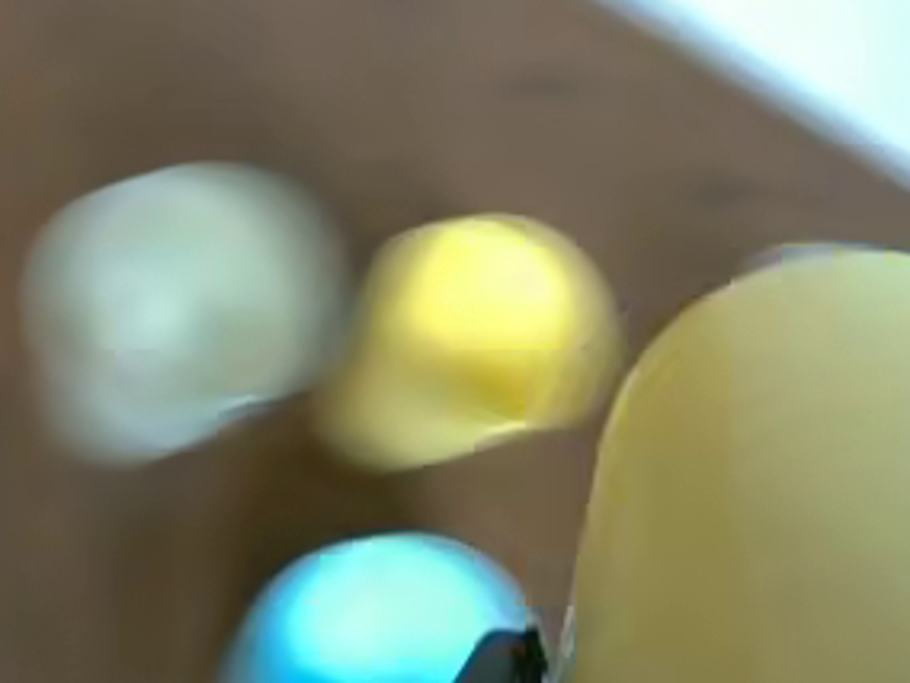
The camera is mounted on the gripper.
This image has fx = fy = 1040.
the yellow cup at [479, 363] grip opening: 8.1 cm
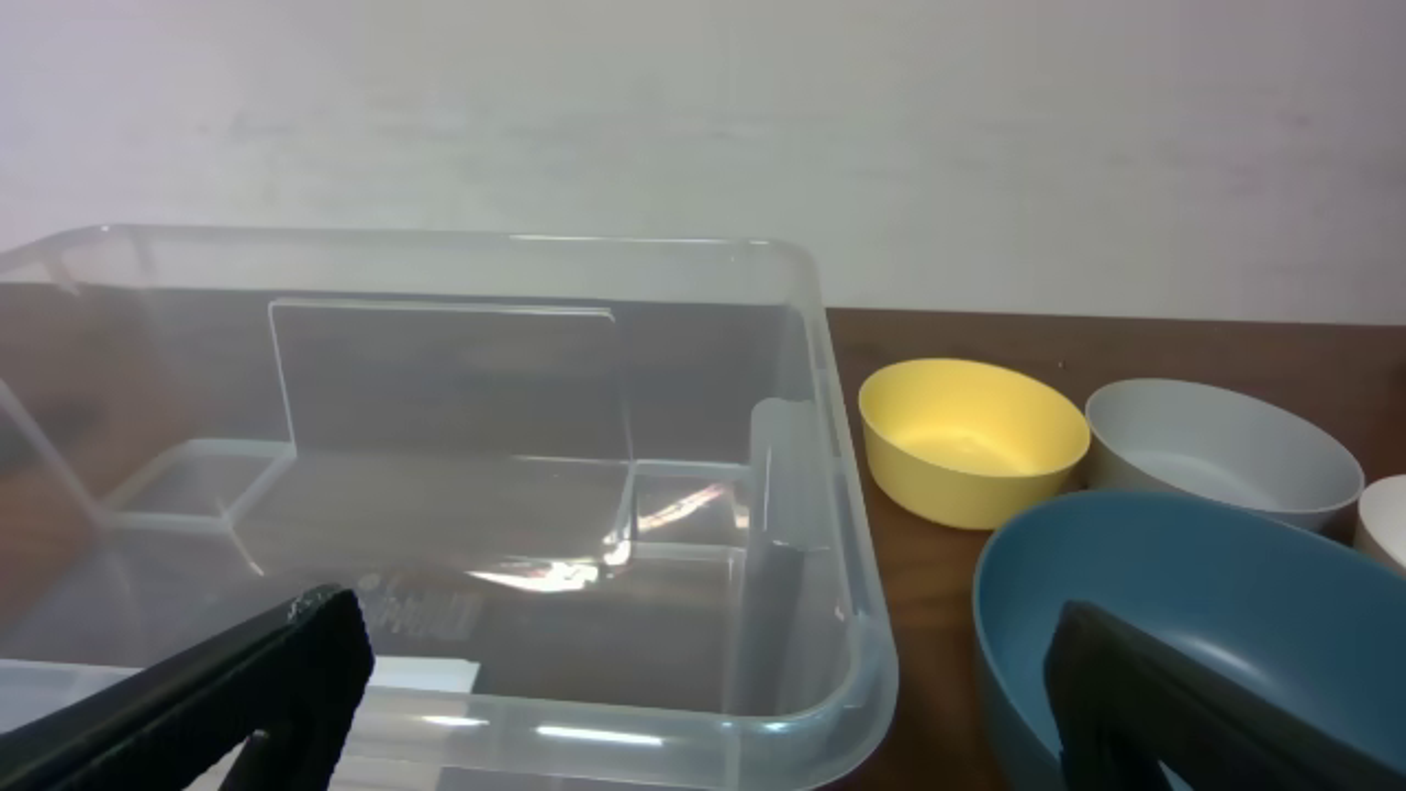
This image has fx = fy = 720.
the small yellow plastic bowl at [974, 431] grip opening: 11.7 cm
